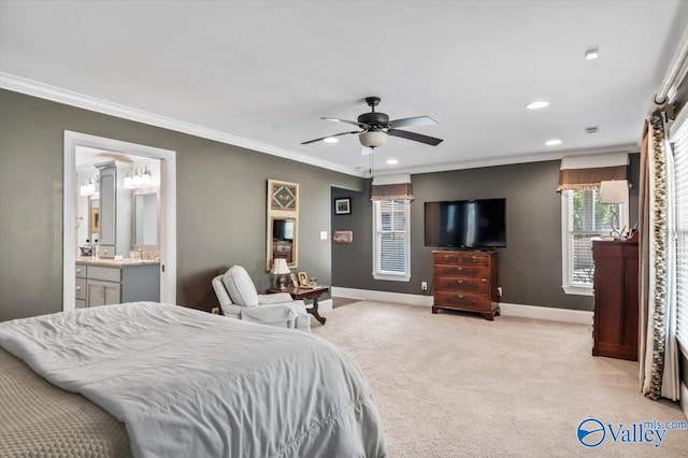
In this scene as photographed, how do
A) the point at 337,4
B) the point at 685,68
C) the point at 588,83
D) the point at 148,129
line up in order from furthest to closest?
1. the point at 148,129
2. the point at 588,83
3. the point at 685,68
4. the point at 337,4

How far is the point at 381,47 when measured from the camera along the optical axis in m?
2.39

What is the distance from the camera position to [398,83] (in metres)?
2.94

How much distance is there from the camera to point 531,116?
381 cm

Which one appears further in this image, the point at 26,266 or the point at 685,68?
the point at 26,266

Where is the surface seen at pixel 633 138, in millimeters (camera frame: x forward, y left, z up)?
(4668, -3571, 1120)

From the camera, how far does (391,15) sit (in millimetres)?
2047

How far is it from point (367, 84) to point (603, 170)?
159 inches

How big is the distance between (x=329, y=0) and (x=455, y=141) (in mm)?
3278

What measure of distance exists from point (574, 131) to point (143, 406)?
16.0 ft

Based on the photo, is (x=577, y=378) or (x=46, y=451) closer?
(x=46, y=451)

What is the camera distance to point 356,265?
24.7 feet

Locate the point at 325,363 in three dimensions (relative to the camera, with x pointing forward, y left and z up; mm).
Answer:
(1775, 88, -632)

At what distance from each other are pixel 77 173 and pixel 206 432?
270 inches

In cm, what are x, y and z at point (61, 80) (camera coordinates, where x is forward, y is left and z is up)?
(291, 217, 114)

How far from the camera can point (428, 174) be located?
6719 millimetres

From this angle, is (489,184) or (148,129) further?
(489,184)

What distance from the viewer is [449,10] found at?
1.99m

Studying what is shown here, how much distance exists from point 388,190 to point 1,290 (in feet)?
18.0

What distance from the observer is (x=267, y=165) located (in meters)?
5.14

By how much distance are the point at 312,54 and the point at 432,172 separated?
4.55 metres

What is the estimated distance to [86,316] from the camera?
2234 millimetres

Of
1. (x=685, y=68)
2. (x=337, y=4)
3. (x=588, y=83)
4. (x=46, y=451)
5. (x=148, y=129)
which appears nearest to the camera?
(x=46, y=451)
